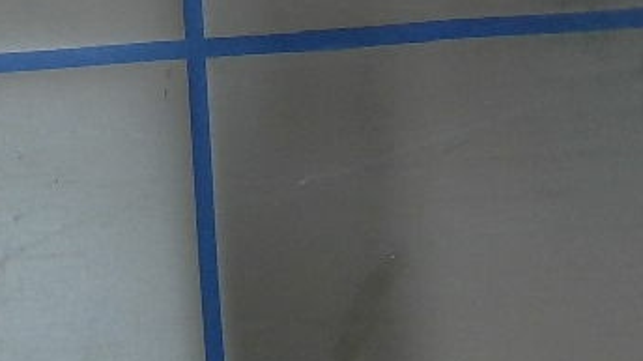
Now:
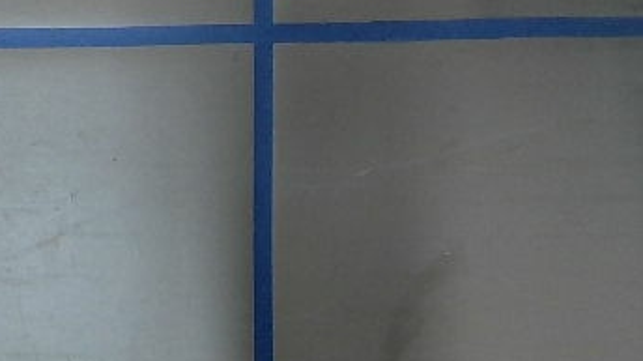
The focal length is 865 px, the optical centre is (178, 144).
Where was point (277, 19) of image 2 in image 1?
[209, 34]
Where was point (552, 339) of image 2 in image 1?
[502, 338]
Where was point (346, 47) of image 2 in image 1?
[278, 58]
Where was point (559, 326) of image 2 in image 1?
[508, 325]
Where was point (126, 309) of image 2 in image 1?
[76, 329]
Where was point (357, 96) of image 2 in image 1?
[293, 106]
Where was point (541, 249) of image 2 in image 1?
[484, 249]
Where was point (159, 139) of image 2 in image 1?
[99, 158]
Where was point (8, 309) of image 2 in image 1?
out of view
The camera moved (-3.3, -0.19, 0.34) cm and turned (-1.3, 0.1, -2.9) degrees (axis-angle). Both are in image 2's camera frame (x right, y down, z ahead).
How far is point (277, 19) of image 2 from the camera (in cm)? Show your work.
In image 1: (209, 34)
Lens distortion: small
Without the rotation = (209, 34) rotated by (1.3, -0.1, 2.9) degrees = (214, 16)
Disparity in x = 214 - 277 = -63 px
Pixels from centre = 214 - 178 = 36 px
Depth = (focal length · move right - pixels from centre · move ahead) / disparity = (865 · (-3.3) - 36 · 0.34) / (-63) = (-2854.5 - 12.24) / (-63) = -2866.74 / (-63) = 45.5 cm
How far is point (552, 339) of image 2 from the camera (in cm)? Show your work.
In image 1: (502, 338)
Lens distortion: small
Without the rotation = (502, 338) rotated by (1.3, -0.1, 2.9) degrees = (489, 333)
Disparity in x = 489 - 552 = -63 px
Pixels from centre = 489 - 178 = 311 px
Depth = (focal length · move right - pixels from centre · move ahead) / disparity = (865 · (-3.3) - 311 · 0.34) / (-63) = (-2854.5 - 105.74) / (-63) = -2960.24 / (-63) = 47.0 cm
